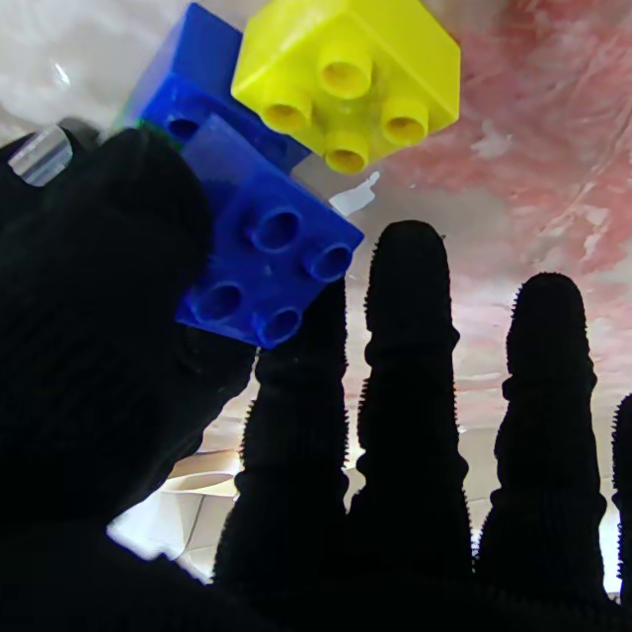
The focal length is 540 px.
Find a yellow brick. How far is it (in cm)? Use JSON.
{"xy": [348, 64], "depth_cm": 9.4}
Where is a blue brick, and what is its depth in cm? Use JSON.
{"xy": [286, 242], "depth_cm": 9.9}
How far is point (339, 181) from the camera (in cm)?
16.7
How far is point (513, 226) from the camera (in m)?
0.187
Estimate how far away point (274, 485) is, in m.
0.117
